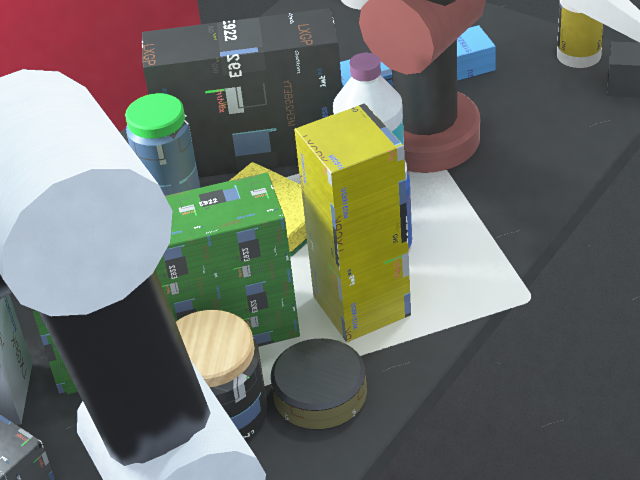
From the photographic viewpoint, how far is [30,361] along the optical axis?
126.5 cm

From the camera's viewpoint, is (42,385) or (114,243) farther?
(42,385)

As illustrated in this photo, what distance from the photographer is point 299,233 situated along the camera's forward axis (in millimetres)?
1345

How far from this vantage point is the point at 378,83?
1309 mm

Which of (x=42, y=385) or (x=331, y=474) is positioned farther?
(x=42, y=385)

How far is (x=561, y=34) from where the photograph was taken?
5.034 feet

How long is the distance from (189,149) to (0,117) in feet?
1.847

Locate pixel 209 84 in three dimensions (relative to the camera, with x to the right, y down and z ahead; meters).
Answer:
(-0.113, -0.160, 1.373)

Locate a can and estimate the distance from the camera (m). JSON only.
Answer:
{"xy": [319, 383], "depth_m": 1.180}

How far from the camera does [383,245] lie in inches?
47.30

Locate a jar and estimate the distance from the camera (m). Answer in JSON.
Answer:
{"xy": [163, 141], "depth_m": 1.322}

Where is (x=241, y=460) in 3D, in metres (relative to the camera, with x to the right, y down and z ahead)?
(-0.057, 0.160, 0.971)

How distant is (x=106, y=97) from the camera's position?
75.36 inches

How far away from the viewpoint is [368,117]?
116.8 centimetres

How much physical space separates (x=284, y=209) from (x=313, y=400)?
0.857ft

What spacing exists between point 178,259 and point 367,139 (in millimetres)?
195

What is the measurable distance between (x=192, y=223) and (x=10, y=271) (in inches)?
16.32

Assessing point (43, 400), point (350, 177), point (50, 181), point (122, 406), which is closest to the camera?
point (50, 181)

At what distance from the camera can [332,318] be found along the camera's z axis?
1274 mm
